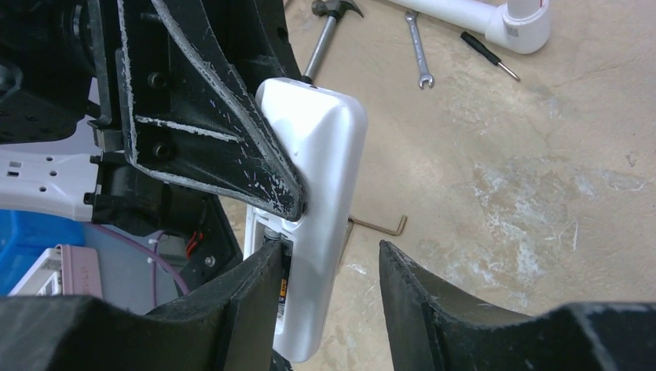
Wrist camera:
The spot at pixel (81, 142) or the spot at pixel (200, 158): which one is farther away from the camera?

That would be the spot at pixel (81, 142).

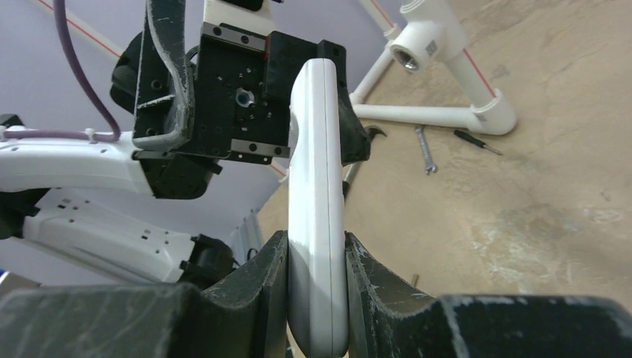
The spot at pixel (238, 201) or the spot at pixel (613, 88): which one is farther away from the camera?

That would be the spot at pixel (238, 201).

